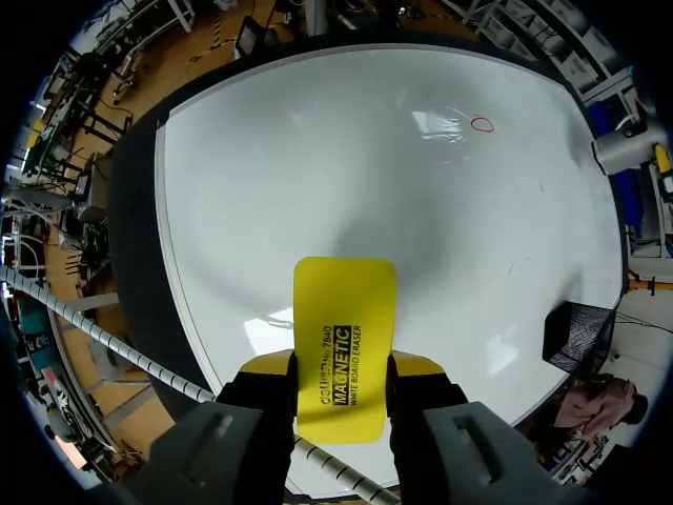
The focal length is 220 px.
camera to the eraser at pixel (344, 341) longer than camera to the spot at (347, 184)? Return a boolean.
false
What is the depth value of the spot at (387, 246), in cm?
18.4 cm
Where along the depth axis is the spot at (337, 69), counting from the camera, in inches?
7.2 in
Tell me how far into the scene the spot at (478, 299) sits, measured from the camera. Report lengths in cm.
18.6 cm
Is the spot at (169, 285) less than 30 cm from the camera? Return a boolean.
true
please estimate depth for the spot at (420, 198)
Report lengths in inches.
7.3 in
